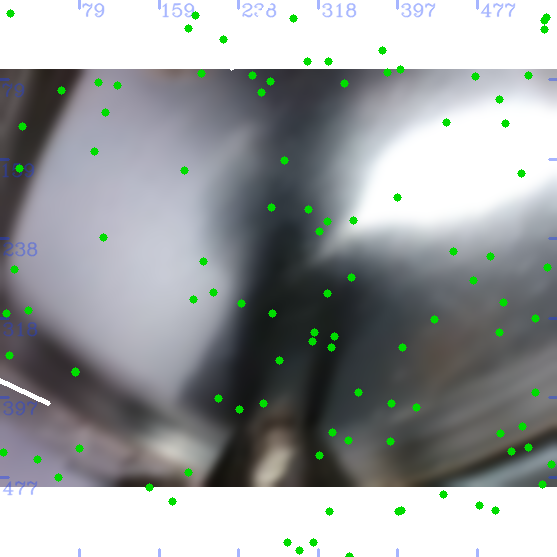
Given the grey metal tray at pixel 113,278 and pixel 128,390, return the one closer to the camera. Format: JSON {"estimate": "grey metal tray at pixel 113,278"}
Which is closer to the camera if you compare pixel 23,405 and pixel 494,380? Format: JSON {"estimate": "pixel 494,380"}
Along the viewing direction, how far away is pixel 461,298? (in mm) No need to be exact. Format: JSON {"estimate_mm": 53}
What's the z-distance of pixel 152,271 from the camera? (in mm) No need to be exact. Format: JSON {"estimate_mm": 58}
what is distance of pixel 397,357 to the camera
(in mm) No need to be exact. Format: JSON {"estimate_mm": 67}
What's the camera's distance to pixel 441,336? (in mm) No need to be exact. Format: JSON {"estimate_mm": 61}
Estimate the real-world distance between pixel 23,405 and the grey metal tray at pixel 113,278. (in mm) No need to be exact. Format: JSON {"estimate_mm": 181}
